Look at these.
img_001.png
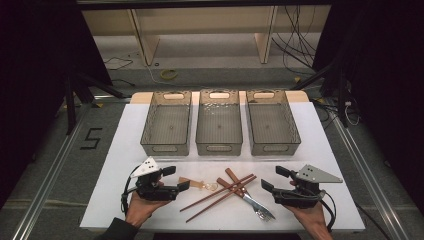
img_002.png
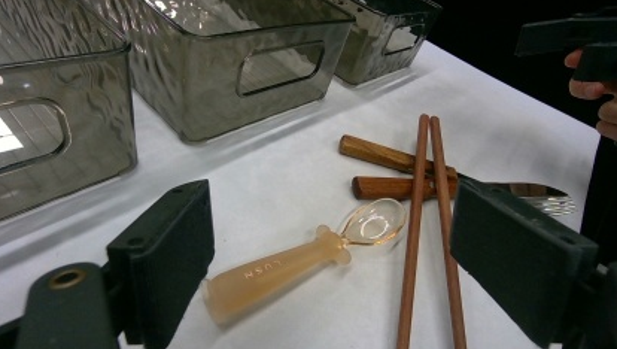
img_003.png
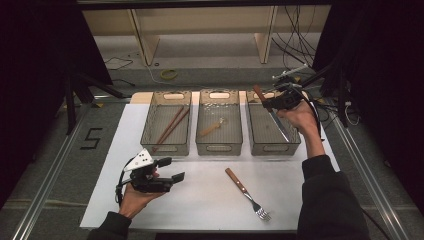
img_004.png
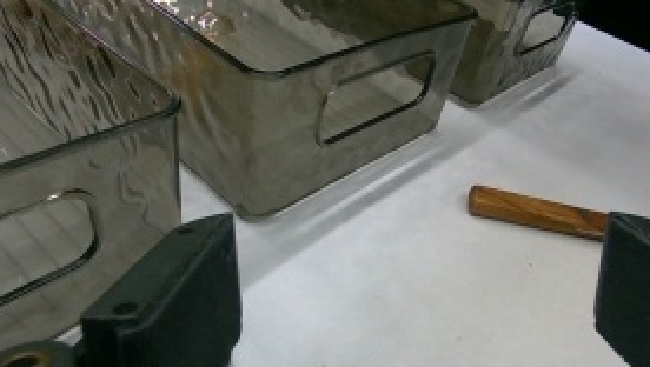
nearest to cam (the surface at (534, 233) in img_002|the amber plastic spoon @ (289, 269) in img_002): the surface at (534, 233) in img_002
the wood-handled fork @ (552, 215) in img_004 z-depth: 256 millimetres
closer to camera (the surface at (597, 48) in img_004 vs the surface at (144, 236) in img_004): the surface at (144, 236) in img_004
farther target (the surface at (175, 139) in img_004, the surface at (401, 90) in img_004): the surface at (401, 90) in img_004
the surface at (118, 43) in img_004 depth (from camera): 258 millimetres
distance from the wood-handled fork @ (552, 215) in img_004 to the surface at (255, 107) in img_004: 162 millimetres
